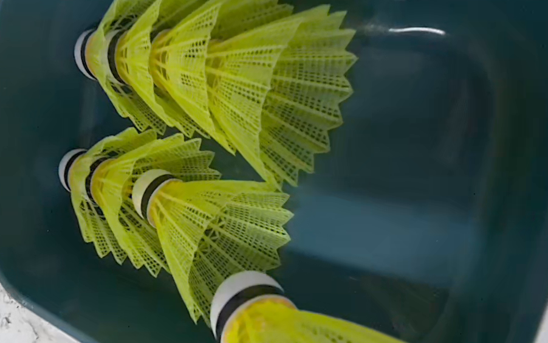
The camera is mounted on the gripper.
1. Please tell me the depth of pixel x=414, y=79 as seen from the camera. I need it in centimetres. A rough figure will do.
Around 18 centimetres.
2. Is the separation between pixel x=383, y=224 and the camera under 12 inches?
yes
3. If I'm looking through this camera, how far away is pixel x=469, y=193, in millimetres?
It's roughly 170 millimetres from the lens.
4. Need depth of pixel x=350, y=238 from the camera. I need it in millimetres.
It's roughly 188 millimetres from the lens.
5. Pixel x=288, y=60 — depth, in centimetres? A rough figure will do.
Depth: 16 centimetres.
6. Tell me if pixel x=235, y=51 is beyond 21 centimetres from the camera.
no
